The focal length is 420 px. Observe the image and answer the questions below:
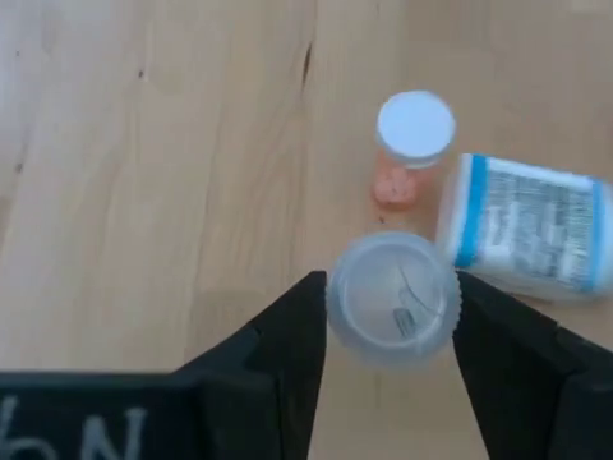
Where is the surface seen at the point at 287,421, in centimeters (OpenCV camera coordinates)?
(-0.3, 3.7, 8.1)

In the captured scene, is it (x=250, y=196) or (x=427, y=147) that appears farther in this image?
(x=250, y=196)

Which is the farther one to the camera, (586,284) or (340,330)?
(586,284)

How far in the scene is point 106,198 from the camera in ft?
0.680

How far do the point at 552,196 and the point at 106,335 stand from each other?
0.191 meters

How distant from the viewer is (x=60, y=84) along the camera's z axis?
9.05 inches

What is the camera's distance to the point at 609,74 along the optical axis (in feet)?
0.681

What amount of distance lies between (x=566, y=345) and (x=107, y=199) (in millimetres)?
199

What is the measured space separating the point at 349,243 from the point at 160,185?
0.095 meters

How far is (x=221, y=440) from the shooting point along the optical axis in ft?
0.161

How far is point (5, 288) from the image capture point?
0.647 feet

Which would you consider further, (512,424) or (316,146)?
(316,146)

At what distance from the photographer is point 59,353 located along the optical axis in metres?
0.186

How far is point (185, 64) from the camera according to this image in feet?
0.747

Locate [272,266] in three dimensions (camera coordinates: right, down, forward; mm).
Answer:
(-15, 16, 190)

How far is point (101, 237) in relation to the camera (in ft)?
0.660

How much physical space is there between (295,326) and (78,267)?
15.2 cm

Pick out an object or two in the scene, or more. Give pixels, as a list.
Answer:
- clear bottle (392, 300)
